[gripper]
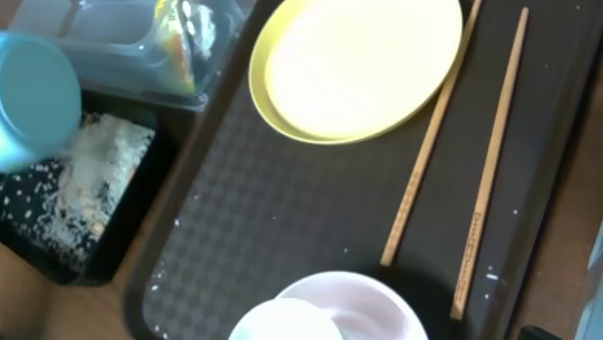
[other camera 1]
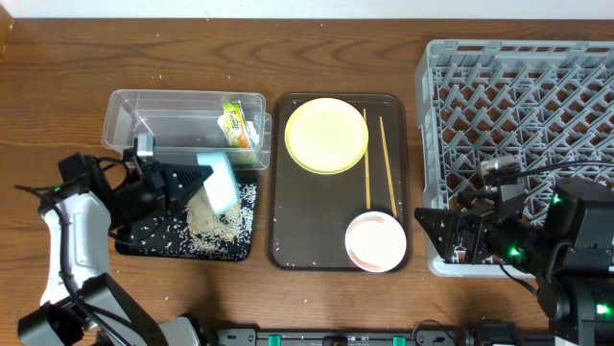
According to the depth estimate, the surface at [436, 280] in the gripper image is fourteen inches from the camera.
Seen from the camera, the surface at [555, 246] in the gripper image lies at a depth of thirteen inches.
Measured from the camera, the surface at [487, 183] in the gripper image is fourteen inches away.
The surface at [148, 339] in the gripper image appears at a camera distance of sixteen inches.
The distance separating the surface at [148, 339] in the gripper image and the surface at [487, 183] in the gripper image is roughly twelve inches.
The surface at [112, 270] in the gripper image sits eighteen inches from the camera.
